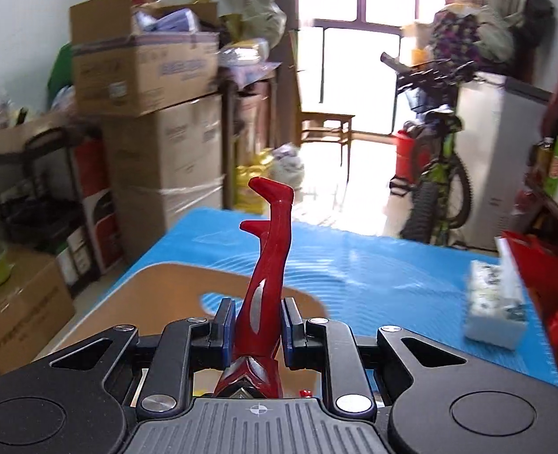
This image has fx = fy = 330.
Now determine: point (x=308, y=198) or point (x=87, y=53), which is farther from the camera?
Answer:
point (x=308, y=198)
Need the farther of point (x=38, y=238) and point (x=510, y=136) from the camera.
Answer:
point (x=510, y=136)
Next, the distance between point (x=224, y=328) and point (x=308, y=198). Measure in cm. No need to be exact. Leave out the unit.
Answer:
181
point (x=378, y=9) or point (x=224, y=328) nearer to camera
Answer:
point (x=224, y=328)
I'd like to know the distance between point (x=378, y=9) and point (x=510, y=136). Measure in cm. No need to be exact. Leave out the unit.
Answer:
210
Estimate the distance between the camera and point (x=383, y=115). Measure in cm. No need to be exact. Leave out the unit.
Answer:
300
